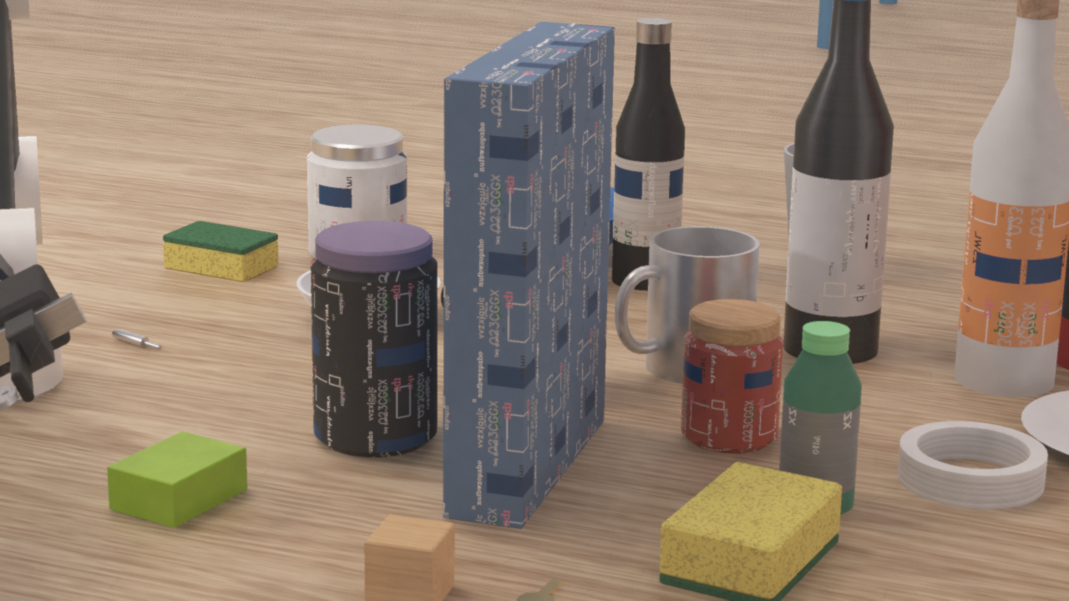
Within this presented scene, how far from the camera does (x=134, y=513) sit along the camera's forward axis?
1359 mm

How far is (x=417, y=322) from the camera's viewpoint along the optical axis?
1439 mm

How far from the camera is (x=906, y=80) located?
267.9 centimetres

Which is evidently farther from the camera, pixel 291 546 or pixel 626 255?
pixel 626 255

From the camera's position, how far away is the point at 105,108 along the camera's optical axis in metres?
2.46

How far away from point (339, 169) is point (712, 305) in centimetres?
47.8

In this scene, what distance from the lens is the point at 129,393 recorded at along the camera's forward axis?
1.57 meters

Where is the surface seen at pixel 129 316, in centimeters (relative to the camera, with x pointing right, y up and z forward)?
(-33.5, -1.3, 174.3)

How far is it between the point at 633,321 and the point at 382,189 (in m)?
0.27

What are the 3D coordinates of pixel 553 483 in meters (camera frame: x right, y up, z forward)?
(0.013, -0.123, 1.413)

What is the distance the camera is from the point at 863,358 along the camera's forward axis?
166.4cm

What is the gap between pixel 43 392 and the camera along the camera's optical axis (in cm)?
156.3

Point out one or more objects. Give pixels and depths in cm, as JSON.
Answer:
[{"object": "block", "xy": [409, 560], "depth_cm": 122.6}]

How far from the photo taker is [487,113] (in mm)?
1273

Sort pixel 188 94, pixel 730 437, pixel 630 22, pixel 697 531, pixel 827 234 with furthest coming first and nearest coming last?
pixel 630 22 > pixel 188 94 > pixel 827 234 > pixel 730 437 > pixel 697 531

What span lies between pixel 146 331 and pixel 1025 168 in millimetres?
705

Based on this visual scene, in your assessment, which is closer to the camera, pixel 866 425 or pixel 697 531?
pixel 697 531

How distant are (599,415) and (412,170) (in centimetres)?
74.9
